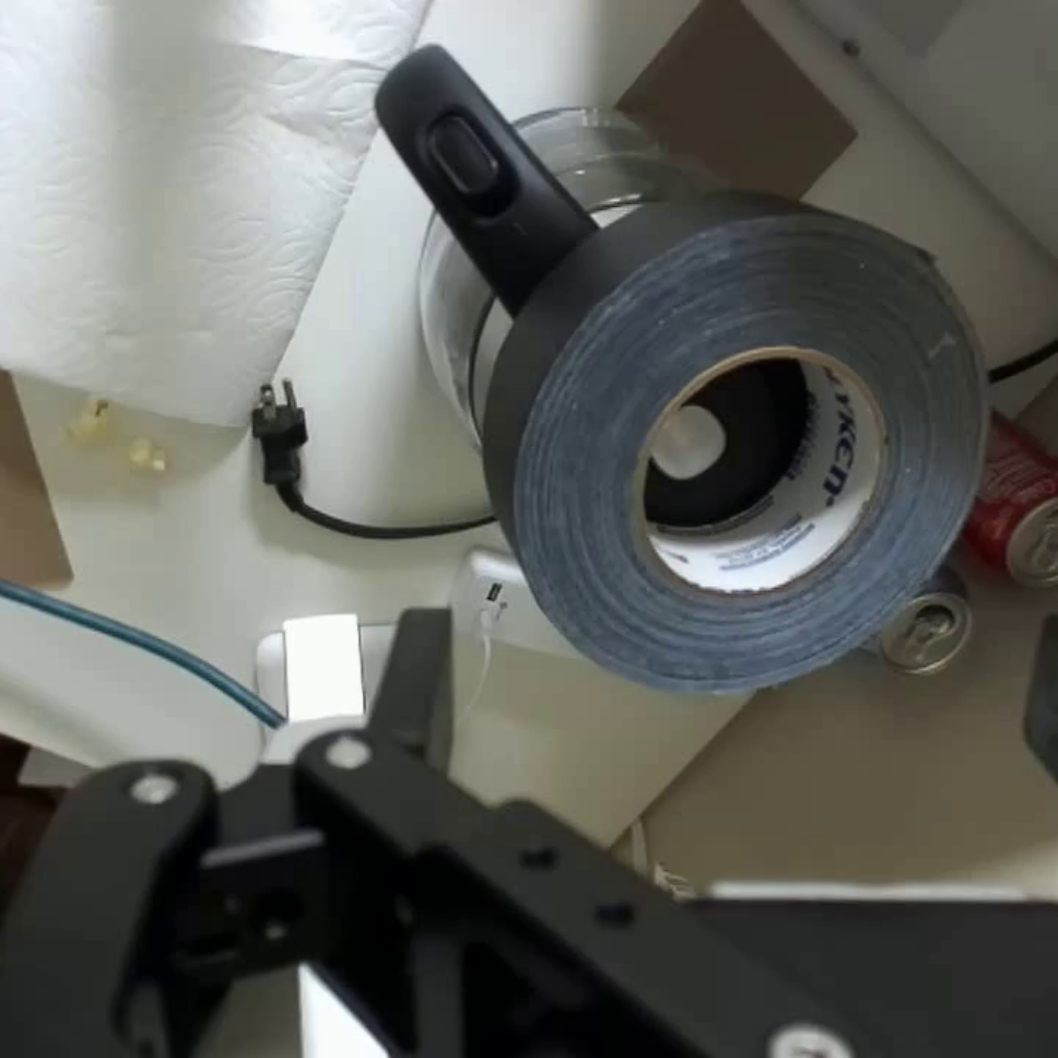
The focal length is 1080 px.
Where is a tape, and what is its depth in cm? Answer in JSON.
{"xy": [735, 284], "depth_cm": 28.8}
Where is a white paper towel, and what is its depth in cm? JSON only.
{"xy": [166, 122], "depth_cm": 48.2}
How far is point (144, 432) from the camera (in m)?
0.563
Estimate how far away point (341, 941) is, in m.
0.117
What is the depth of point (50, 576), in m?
0.600
